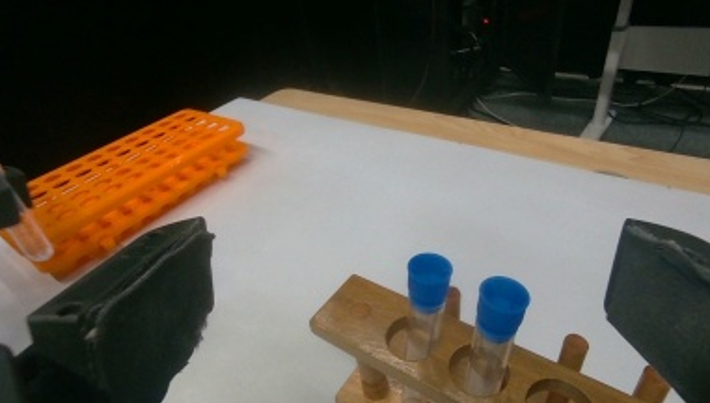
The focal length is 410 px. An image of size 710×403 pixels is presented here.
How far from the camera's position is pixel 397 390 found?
0.220m

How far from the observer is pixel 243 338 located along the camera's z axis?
286 millimetres

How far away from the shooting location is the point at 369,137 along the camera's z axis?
1.639 feet

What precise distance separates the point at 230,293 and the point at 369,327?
0.600ft

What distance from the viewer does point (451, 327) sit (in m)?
0.170

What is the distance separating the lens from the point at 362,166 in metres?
0.447

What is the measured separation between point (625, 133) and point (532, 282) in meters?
1.549

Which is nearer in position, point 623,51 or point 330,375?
point 330,375

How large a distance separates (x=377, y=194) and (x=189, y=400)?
23.5cm

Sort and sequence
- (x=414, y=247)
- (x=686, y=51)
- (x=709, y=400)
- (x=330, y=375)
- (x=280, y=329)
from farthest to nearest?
(x=686, y=51) → (x=414, y=247) → (x=280, y=329) → (x=330, y=375) → (x=709, y=400)

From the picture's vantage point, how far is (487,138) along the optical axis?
0.492m

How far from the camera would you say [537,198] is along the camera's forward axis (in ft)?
1.175

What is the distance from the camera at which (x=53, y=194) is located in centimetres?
39.8

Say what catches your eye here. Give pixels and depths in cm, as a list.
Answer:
- orange rack [131, 183]: 39.2 cm

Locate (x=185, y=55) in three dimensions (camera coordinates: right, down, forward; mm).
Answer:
(-513, -443, 1247)

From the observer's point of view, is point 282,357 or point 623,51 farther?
point 623,51

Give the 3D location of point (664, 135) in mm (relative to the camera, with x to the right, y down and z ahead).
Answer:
(1147, -245, 1461)

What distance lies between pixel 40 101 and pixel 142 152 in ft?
2.329
